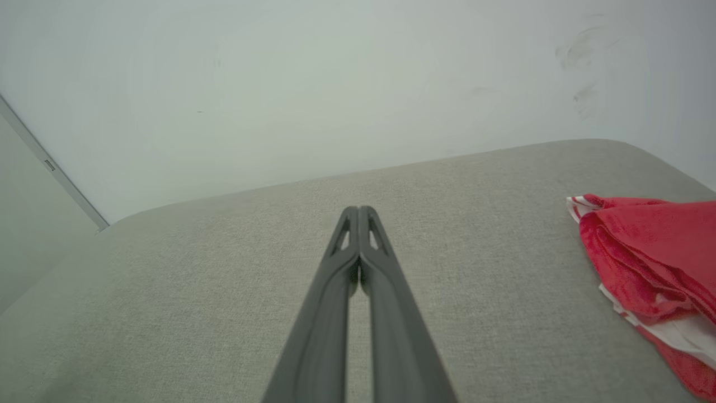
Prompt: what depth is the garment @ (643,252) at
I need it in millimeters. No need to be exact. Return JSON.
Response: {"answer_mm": 209}

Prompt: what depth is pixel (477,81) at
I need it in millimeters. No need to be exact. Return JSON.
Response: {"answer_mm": 568}

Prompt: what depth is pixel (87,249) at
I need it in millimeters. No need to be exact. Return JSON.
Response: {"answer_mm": 545}

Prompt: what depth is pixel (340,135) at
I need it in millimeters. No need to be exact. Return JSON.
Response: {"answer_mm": 668}

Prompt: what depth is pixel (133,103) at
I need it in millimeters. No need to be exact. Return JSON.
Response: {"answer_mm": 698}

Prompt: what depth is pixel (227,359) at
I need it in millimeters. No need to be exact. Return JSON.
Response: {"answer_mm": 254}

